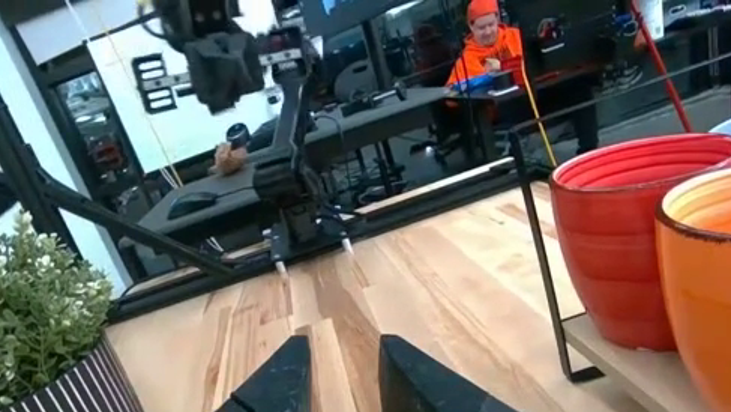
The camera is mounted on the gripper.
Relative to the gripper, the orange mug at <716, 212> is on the right.
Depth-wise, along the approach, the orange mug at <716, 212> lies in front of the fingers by 0.110 m.
